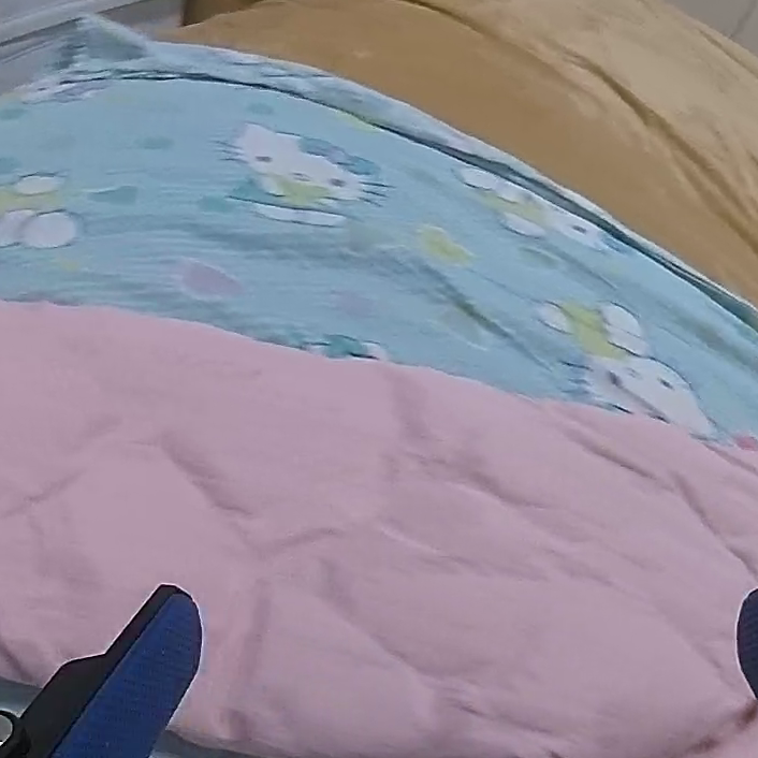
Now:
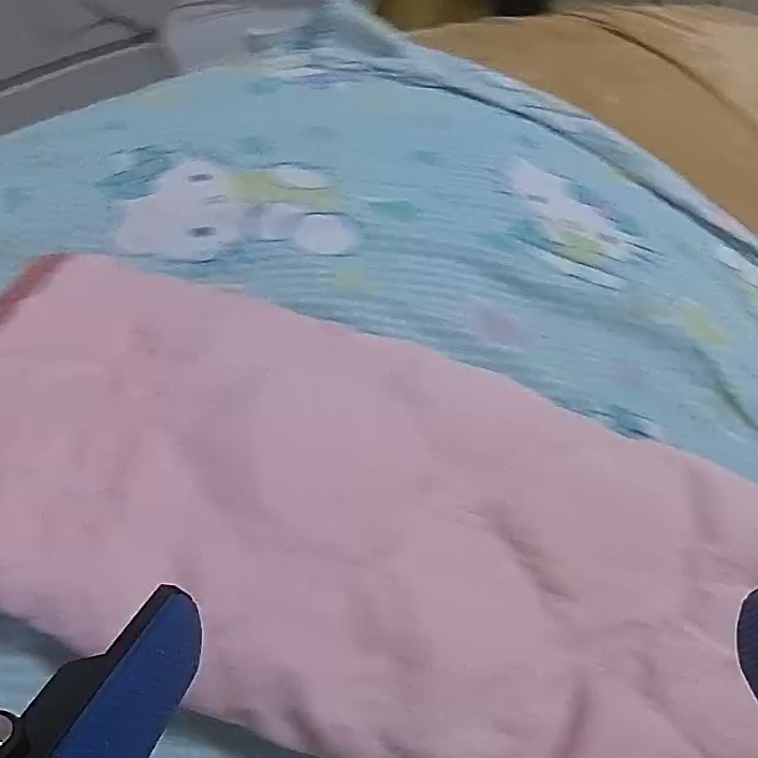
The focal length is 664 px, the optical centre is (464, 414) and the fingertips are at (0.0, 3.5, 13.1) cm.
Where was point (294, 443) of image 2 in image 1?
out of view
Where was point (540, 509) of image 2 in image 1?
[213, 433]
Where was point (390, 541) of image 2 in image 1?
[64, 478]
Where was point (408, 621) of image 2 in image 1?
[74, 544]
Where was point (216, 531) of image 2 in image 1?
out of view
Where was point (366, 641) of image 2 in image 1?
[43, 566]
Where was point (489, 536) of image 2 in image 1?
[163, 463]
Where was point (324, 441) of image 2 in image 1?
[12, 401]
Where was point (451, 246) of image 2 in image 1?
[170, 217]
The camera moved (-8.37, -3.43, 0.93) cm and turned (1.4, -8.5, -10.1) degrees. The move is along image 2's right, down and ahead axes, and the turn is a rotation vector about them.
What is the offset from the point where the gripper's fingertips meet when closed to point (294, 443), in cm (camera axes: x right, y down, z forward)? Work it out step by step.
In image 1: out of view, so can't triangulate
Estimated depth ≈ 20.9 cm
Right of the camera = (x - centre x) · depth / focal length = (294 - 464) · 20.9 / 664 = -5.4 cm
Down from the camera = (y - centre y) · depth / focal length = (443 - 414) · 20.9 / 664 = 0.9 cm
Offset = (right, down, depth) - fingertips = (-5.4, 0.9, 20.9) - (0.0, 3.5, 13.1) = (-5.4, -2.6, 7.8) cm
Between the fingers? no
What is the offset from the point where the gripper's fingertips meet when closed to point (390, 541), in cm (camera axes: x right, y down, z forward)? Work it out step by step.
In image 1: (64, 478)
Lens distortion: too large to triangulate
Estimated depth ≈ 20.2 cm
Right of the camera = (x - centre x) · depth / focal length = (390 - 464) · 20.2 / 664 = -2.3 cm
Down from the camera = (y - centre y) · depth / focal length = (541 - 414) · 20.2 / 664 = 3.9 cm
Offset = (right, down, depth) - fingertips = (-2.3, 3.9, 20.2) - (0.0, 3.5, 13.1) = (-2.3, 0.4, 7.1) cm
Between the fingers? no
